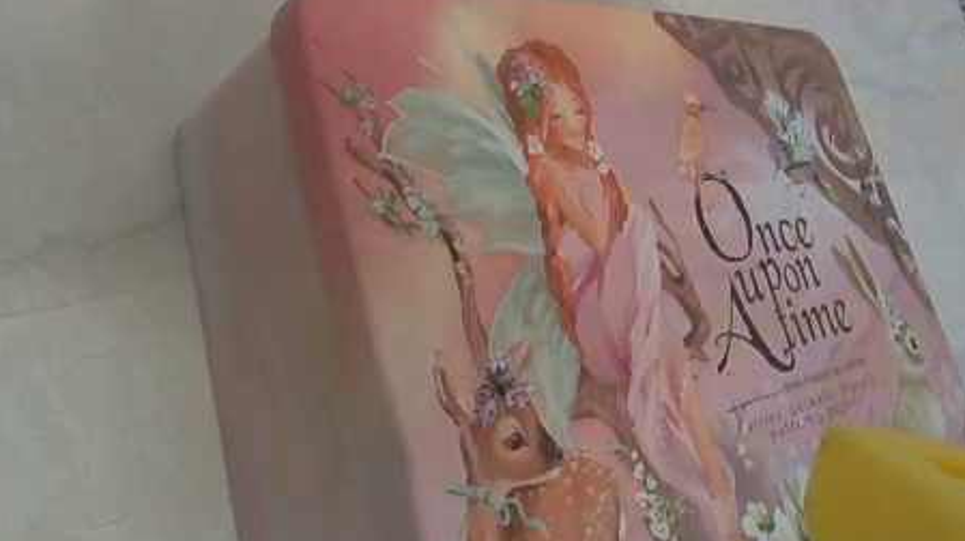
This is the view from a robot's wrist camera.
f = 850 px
Q1. how much do we shift the wrist sideways to center the fingers on the pink tin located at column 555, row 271
A1. 4.2 cm right

Q2. How far does the hand need to go straight ahead to be even with the pink tin?
A2. ~10.1 cm

